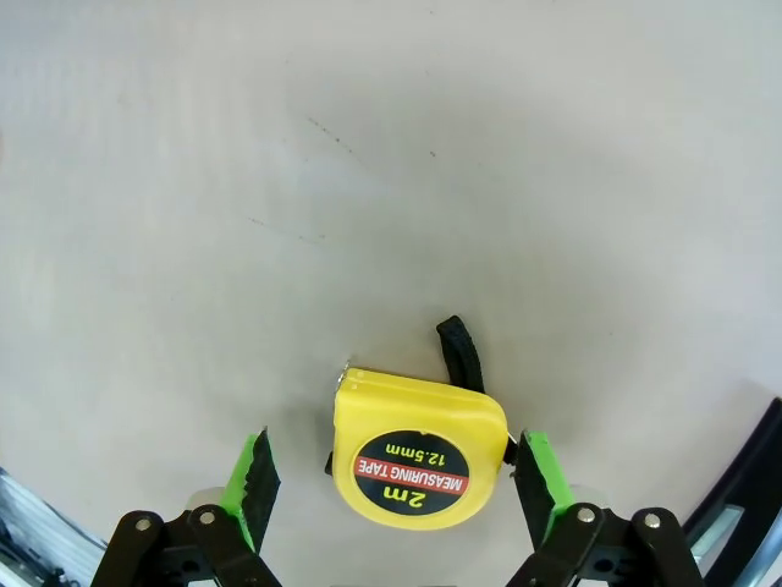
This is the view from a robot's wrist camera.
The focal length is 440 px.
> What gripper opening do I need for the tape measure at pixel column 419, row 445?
Somewhere near 5.6 cm.
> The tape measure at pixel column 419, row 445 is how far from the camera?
Maybe 13.9 cm.
